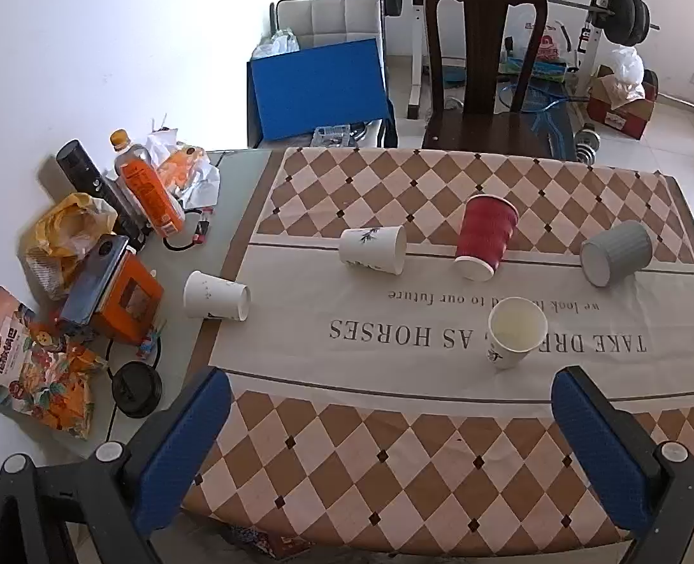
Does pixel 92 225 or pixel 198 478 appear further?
pixel 92 225

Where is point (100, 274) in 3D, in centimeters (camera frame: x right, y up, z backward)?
(-37.8, 0.4, -51.3)

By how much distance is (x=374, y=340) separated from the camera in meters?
0.551

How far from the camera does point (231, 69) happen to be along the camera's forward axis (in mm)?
1035

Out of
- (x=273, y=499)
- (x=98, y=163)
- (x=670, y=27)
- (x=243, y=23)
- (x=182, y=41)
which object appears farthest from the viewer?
(x=670, y=27)

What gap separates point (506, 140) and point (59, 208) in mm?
1309

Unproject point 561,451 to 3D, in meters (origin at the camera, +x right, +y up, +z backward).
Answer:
(0.273, -0.229, -0.425)

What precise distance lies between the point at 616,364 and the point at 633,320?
8.8cm

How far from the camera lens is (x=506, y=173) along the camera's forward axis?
68.7 centimetres

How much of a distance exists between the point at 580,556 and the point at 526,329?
3.133 feet

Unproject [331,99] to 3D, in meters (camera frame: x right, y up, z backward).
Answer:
(-0.063, 0.607, -1.211)

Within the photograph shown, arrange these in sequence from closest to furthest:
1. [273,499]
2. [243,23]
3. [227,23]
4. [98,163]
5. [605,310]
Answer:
[273,499] < [605,310] < [98,163] < [227,23] < [243,23]

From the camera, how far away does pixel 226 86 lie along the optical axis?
40.67 inches

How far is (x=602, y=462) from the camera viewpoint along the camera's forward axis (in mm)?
73

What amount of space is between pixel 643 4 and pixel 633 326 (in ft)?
6.233

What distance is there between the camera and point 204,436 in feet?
0.324

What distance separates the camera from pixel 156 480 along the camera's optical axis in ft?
0.240

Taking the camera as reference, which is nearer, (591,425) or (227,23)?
(591,425)

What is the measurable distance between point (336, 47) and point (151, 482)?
4.429 feet

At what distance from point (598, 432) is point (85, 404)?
0.689m

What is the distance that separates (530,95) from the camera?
5.580 feet

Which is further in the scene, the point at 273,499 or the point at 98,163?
the point at 98,163

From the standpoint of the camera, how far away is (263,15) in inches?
45.08
